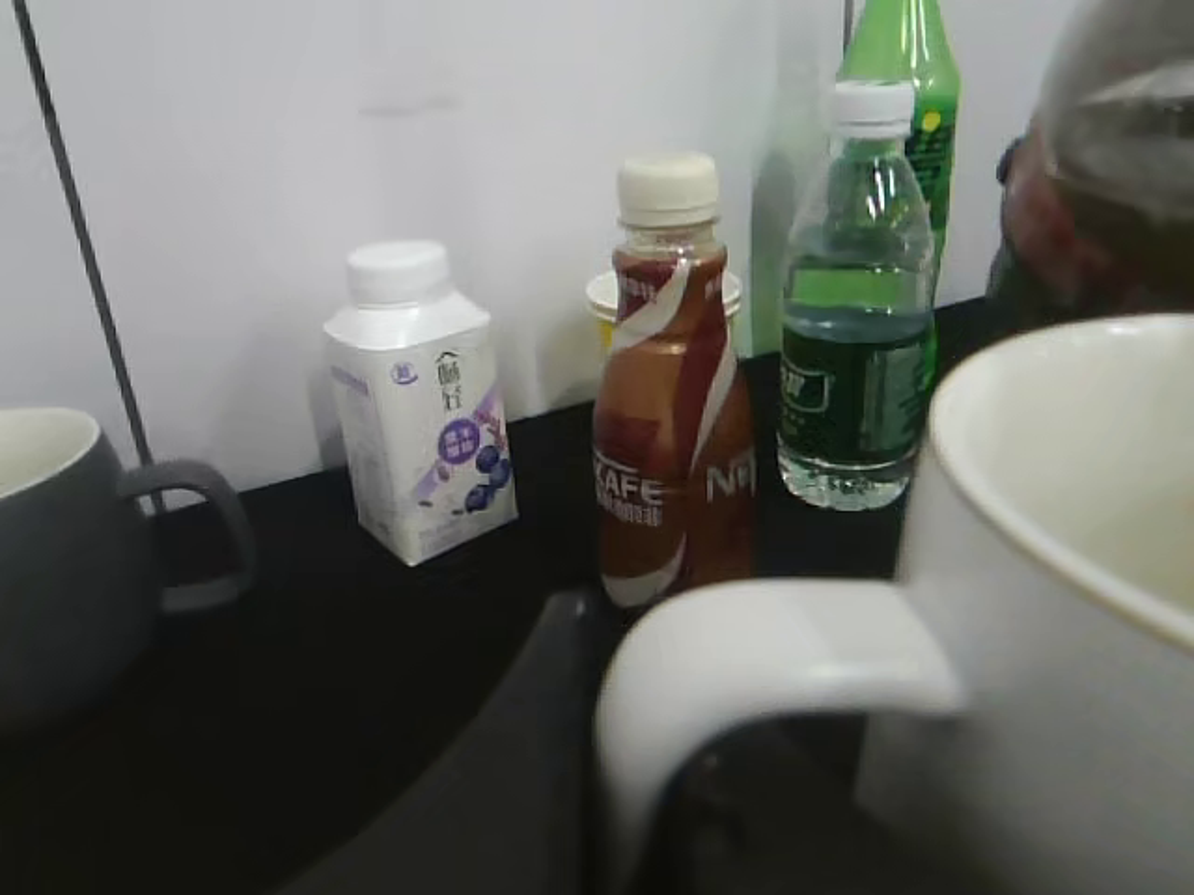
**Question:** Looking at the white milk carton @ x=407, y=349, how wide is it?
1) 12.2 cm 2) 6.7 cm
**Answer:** 2

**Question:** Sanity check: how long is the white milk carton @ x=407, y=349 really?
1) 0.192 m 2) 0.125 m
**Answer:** 2

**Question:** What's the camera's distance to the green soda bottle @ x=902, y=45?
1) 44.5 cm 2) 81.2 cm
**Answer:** 1

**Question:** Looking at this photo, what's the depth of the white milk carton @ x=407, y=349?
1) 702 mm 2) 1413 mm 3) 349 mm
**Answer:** 3

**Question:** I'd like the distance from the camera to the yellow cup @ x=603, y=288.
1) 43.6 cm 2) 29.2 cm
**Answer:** 1

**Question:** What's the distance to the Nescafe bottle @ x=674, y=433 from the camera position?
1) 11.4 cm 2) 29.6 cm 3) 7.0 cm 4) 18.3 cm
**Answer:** 2

